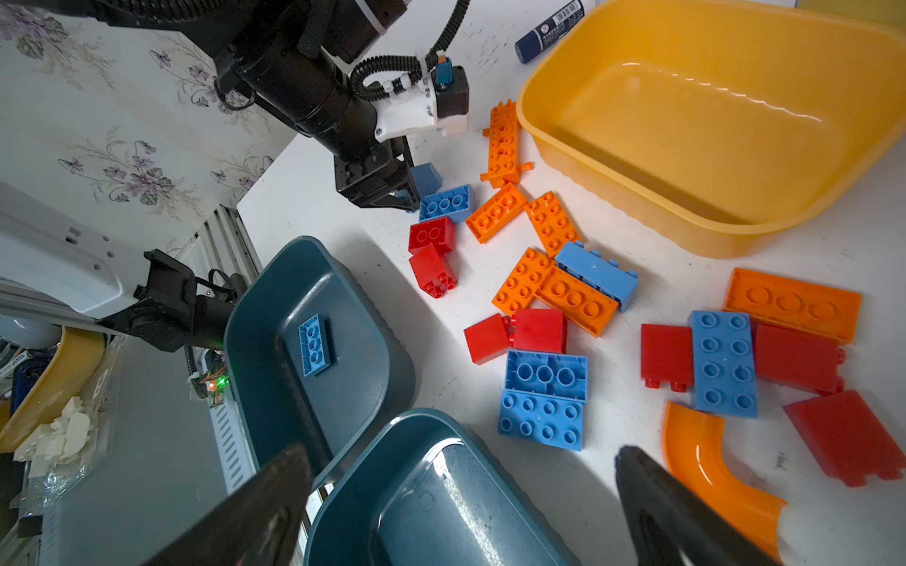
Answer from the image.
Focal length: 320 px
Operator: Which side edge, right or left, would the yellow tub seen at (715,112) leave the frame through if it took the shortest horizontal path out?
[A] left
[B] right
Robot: [B]
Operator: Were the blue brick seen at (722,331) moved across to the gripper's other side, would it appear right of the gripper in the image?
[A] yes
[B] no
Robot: [B]
